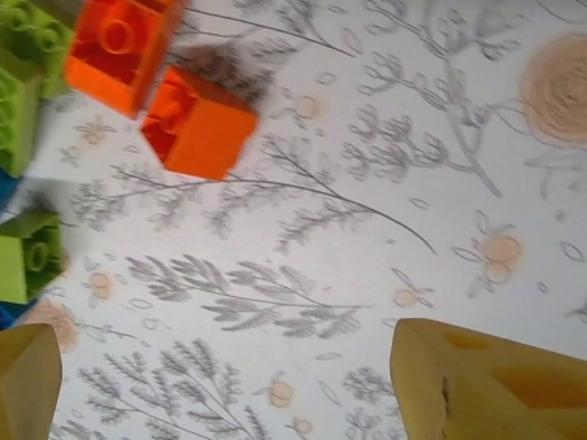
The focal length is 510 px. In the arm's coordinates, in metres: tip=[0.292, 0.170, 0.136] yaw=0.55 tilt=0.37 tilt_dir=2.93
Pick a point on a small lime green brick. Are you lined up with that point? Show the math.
Small lime green brick: at (21, 249)
Spot straight below the gripper: (302, 183)
Offset right in the picture ≈ -0.116 m
Offset up in the picture ≈ -0.028 m
Picture right, in the arm's axes = (cos(yaw), sin(yaw)) = (cos(0.55), sin(0.55)) = (0.853, 0.523)
Picture up, in the arm's axes = (-sin(yaw), cos(yaw)) = (-0.523, 0.853)
Move = offset right * picture right + offset up * picture up = -0.116 * (0.853, 0.523) + (-0.028) * (-0.523, 0.853) = (-0.084, -0.085) m
Goal = tip + move = (0.292, 0.170) + (-0.084, -0.085) = (0.208, 0.085) m
Distance to move = sqrt((-0.084)^2 + (-0.085)^2) = 0.120 m
Lined up (within 0.02 m)? 0.120 >= 0.02, so no
